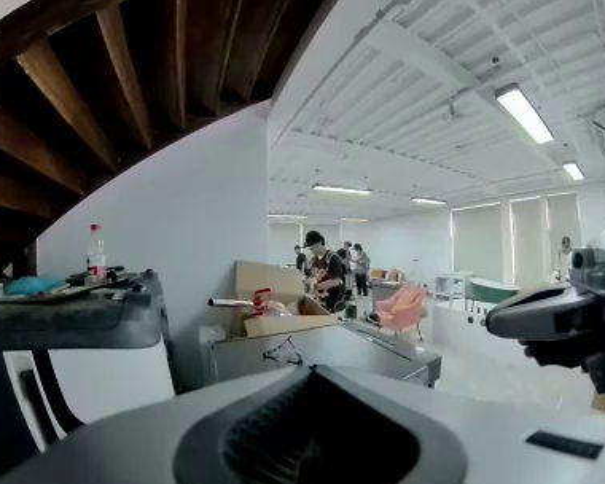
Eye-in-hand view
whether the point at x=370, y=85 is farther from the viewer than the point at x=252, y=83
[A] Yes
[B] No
A
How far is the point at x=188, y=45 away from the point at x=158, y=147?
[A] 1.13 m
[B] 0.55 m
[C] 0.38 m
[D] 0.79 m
D
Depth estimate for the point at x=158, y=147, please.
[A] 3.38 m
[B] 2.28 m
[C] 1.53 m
C
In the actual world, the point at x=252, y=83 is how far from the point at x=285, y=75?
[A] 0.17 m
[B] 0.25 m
B
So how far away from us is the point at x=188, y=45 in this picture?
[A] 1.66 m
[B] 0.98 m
B
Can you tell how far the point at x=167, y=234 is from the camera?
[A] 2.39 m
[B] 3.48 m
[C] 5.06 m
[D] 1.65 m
D
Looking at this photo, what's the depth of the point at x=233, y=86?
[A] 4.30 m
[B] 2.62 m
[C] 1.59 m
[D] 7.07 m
C
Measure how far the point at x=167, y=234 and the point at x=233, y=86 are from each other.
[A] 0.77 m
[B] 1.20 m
B
